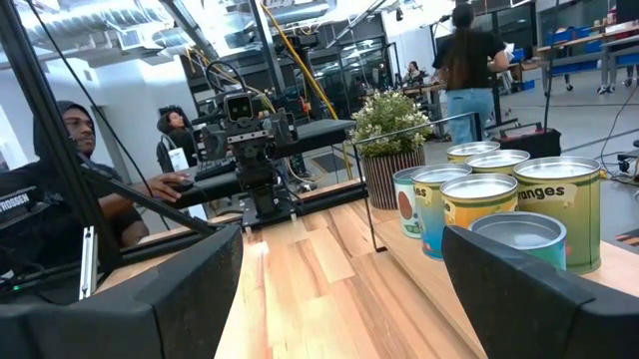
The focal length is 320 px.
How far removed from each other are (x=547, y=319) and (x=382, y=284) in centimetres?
39.0

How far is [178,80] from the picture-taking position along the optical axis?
4.62 meters

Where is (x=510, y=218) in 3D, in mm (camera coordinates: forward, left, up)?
(264, -159, -31)

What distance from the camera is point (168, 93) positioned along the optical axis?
4.62 meters

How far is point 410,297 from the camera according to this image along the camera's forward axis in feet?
1.30

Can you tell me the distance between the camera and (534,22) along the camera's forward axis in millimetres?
4405

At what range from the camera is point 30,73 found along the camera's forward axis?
0.60 m

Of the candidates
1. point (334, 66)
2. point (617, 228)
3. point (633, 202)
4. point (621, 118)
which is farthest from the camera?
point (334, 66)

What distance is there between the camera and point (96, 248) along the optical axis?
66.3cm

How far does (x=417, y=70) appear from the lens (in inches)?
177.07

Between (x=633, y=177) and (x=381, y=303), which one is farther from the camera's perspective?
(x=633, y=177)

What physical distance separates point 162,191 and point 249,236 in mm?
453

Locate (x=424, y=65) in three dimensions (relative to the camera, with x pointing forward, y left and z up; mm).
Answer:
(4594, -1532, 1656)

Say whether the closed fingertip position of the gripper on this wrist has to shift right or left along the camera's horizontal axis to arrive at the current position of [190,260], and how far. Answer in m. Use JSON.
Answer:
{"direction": "left", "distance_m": 0.041}

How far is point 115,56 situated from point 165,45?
0.68 meters

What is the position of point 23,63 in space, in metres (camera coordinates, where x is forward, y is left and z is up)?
(0.590, 0.543, 0.217)

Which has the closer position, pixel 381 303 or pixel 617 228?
pixel 381 303

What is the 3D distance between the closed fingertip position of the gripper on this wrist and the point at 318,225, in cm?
57.3

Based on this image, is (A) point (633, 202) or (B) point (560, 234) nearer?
(B) point (560, 234)

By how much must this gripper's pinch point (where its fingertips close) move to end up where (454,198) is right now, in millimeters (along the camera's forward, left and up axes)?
(186, -115, 2)

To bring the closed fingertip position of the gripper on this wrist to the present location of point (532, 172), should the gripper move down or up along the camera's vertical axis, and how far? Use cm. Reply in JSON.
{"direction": "up", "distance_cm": 2.7}

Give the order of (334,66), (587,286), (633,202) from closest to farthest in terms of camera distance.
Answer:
(587,286), (633,202), (334,66)

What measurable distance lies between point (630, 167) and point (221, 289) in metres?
3.27

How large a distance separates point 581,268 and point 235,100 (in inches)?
21.58

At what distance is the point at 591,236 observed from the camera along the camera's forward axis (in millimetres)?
295

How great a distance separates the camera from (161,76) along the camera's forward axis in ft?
14.98

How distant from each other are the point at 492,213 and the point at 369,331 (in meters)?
0.19
